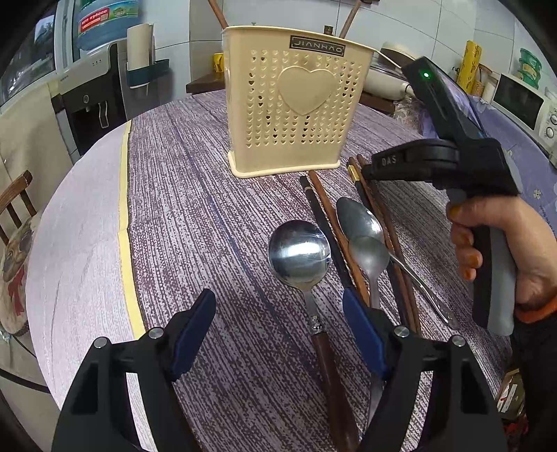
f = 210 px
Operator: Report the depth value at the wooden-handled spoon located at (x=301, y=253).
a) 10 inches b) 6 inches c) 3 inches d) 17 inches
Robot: b
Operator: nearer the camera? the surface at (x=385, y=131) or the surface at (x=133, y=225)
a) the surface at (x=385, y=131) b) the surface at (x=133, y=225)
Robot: b
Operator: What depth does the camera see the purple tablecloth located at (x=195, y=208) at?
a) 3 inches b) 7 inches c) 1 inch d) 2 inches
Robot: b
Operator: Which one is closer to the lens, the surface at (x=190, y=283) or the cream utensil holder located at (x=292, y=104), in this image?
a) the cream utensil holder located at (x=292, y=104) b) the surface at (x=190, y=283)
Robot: b
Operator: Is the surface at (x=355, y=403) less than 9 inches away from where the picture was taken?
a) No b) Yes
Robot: b
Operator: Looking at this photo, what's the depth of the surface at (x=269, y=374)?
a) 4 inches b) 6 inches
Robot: a
